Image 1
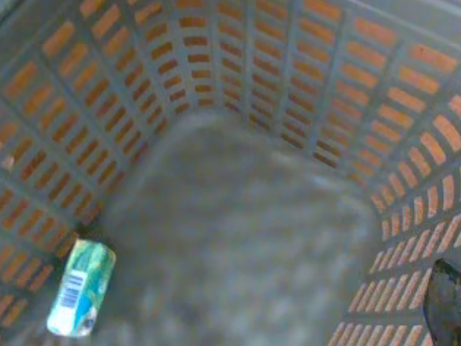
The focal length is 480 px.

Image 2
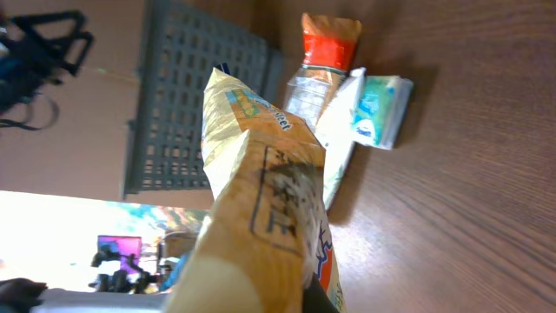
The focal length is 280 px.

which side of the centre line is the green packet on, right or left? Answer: Right.
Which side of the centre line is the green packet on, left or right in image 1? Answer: Left.
